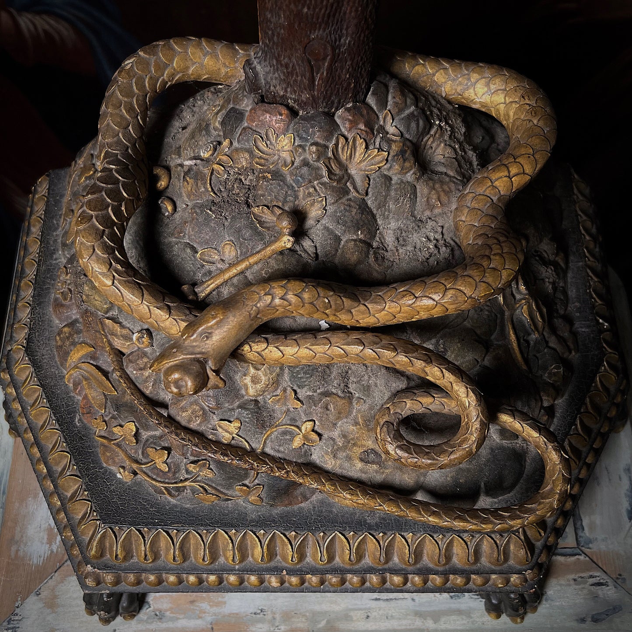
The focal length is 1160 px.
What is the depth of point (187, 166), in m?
0.990
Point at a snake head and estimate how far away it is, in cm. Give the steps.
Pixel: (204, 349)
Opposite edges: (166, 389), (242, 301)
Apparent size = sqrt((242 - 166)^2 + (389 - 301)^2) = 116 px
Actual size: about 8.6 cm
Depth = focal length * actual size / apparent size = 1160 * 8.6 / 116 = 86.0 cm
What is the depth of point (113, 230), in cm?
91.5
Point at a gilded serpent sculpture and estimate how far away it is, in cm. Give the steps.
Pixel: (322, 295)
Opposite edges: (98, 148), (568, 470)
Apparent size = sqrt((568 - 98)^2 + (470 - 148)^2) = 570 px
Actual size: about 45.4 cm
Depth = focal length * actual size / apparent size = 1160 * 45.4 / 570 = 92.4 cm
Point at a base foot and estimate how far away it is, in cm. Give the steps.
Pixel: (511, 604)
Opposite edges: (485, 606), (539, 602)
Apparent size = sqrt((539 - 485)^2 + (606 - 602)^2) = 54 px
Actual size: about 5.3 cm
Depth = focal length * actual size / apparent size = 1160 * 5.3 / 54 = 113.9 cm
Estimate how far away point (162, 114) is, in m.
1.045
